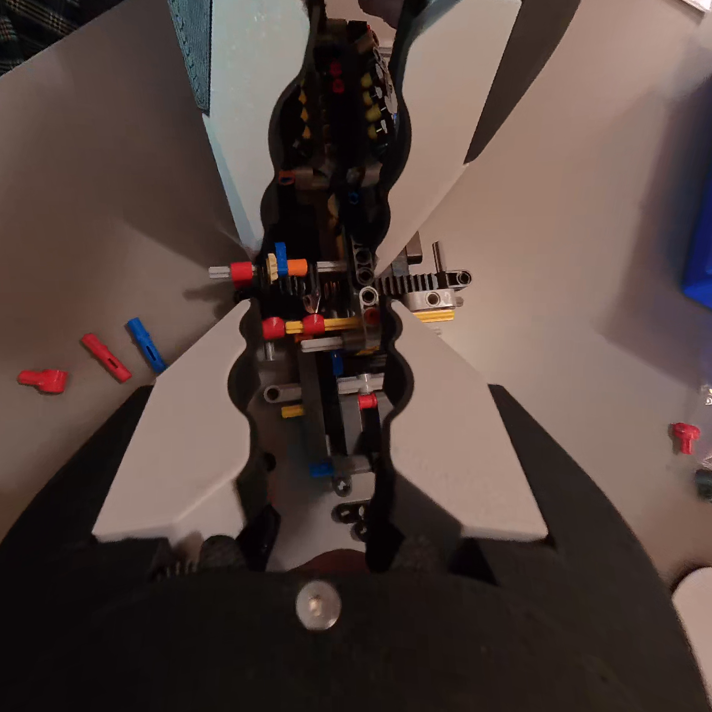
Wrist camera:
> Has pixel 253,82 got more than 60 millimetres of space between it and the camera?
Yep.
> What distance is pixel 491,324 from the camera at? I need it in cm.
20.1 centimetres.
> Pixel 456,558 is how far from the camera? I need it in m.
0.069 metres.
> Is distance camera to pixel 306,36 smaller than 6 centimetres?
Nope.
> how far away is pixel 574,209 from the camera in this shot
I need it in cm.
22.5 centimetres.
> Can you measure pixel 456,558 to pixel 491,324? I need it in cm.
15.1 centimetres.
